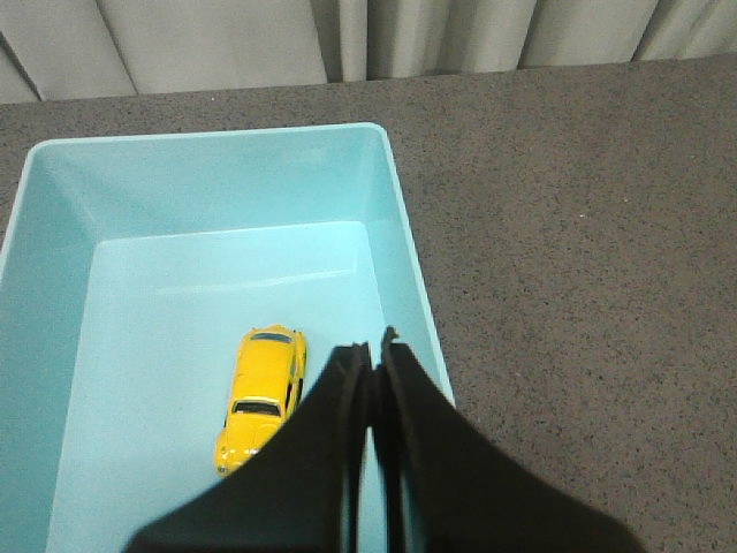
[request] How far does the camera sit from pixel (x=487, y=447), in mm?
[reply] 77 millimetres.
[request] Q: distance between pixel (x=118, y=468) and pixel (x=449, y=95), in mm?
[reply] 452 millimetres.
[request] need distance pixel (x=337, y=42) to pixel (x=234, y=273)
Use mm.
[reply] 271 millimetres.
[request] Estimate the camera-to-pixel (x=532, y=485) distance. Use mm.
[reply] 67 millimetres.
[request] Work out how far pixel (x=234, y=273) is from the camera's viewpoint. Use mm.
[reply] 438 millimetres.
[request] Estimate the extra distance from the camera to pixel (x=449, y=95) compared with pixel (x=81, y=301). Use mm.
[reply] 182 millimetres.
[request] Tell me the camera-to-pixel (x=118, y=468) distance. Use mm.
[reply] 351 millimetres.
